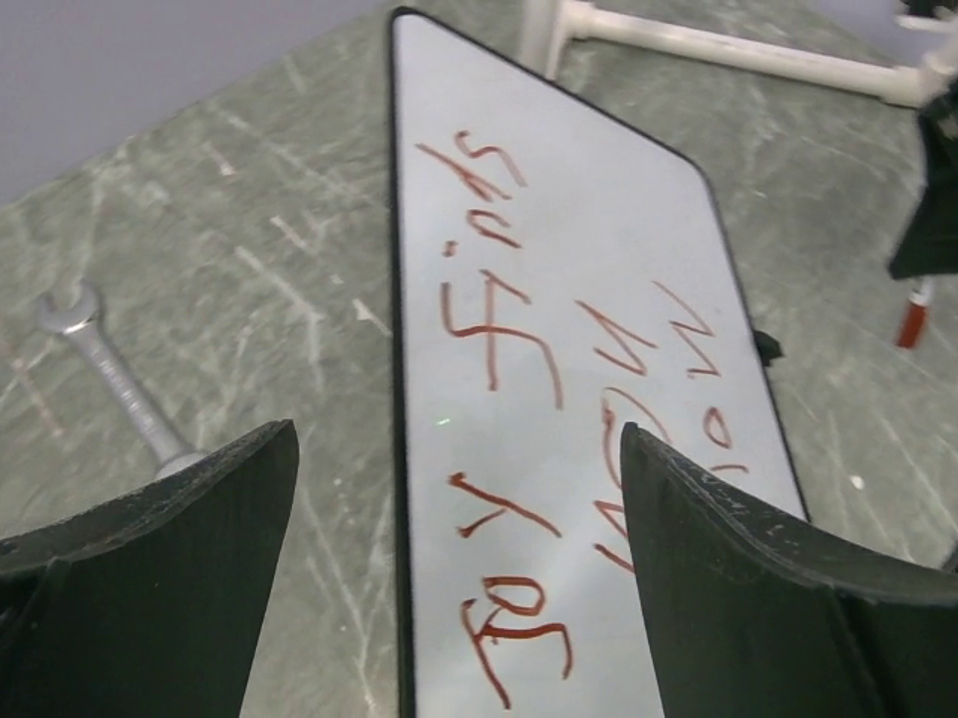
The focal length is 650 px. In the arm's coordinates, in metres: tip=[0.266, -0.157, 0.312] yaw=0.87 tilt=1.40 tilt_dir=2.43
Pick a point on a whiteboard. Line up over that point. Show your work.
Whiteboard: at (572, 313)
Spot straight below the gripper: (461, 558)
Error right in the image ≈ 0.059 m
Error up in the image ≈ 0.145 m
Image right, in the arm's axes = (cos(yaw), sin(yaw)) = (cos(0.87), sin(0.87)) = (0.645, 0.764)
Image up, in the arm's axes = (-sin(yaw), cos(yaw)) = (-0.764, 0.645)
Move = error right · image right + error up · image up = 0.059 · (0.645, 0.764) + 0.145 · (-0.764, 0.645) = (-0.073, 0.139) m
New position = tip + move = (0.266, -0.157) + (-0.073, 0.139) = (0.193, -0.018) m
Distance to move = √((-0.073)² + 0.139²) = 0.157 m
Already lined up (within 0.02 m)? 0.157 ≥ 0.02, so no
